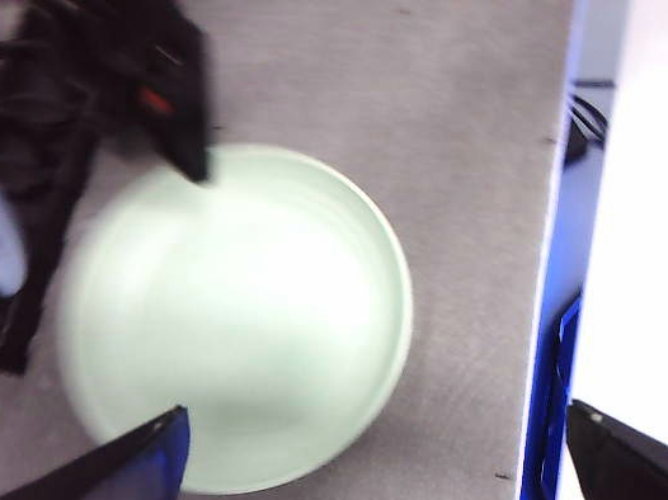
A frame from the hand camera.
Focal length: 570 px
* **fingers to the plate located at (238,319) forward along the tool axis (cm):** 22
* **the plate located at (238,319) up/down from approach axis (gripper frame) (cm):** 6 down
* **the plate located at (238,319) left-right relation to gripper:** left
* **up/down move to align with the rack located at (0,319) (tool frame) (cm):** 8 down
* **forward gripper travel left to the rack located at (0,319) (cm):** 28
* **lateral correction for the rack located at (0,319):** left
